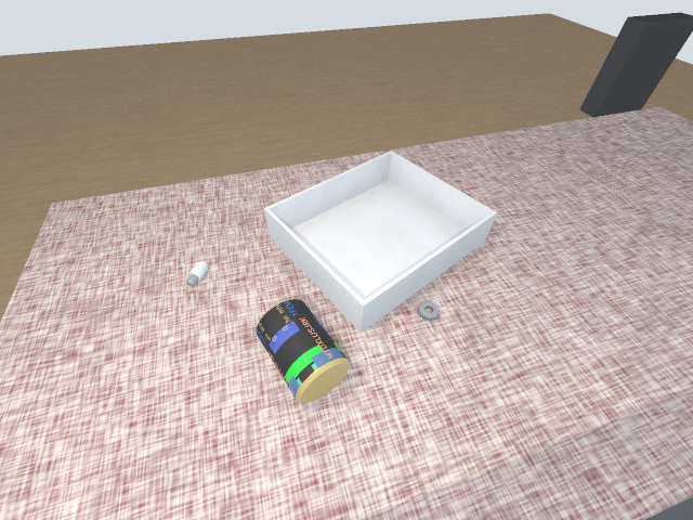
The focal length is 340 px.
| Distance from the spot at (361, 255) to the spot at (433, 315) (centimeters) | 16.1 centimetres |
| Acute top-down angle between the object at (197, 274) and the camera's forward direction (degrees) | 13 deg |
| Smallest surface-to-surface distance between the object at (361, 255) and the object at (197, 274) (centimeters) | 11.5 centimetres |
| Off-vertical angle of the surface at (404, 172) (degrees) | 0 deg |
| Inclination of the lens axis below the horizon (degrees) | 48 deg |
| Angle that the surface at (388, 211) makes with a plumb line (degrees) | 90 deg |
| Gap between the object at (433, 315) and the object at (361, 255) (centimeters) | 2.1 centimetres |
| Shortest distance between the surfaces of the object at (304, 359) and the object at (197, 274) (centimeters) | 15.5 centimetres |
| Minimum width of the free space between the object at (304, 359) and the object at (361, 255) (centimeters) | 4.7 centimetres |
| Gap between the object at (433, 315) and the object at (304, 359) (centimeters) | 14.0 centimetres |
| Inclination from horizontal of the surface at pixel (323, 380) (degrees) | 90 deg |
